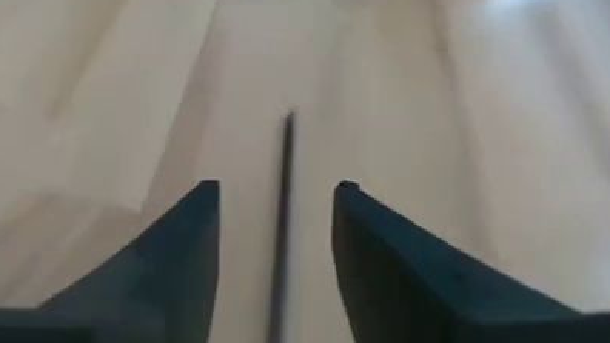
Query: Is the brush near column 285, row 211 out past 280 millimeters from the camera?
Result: Nope.
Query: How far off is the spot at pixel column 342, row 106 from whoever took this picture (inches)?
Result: 9.6 inches.
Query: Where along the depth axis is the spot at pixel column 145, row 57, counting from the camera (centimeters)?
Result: 22.8 centimeters.
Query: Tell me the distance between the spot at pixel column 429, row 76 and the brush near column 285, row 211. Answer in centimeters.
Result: 13.0 centimeters.
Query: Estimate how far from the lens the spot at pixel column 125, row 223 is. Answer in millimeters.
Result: 174 millimeters.
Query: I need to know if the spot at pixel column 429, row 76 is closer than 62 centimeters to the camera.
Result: Yep.
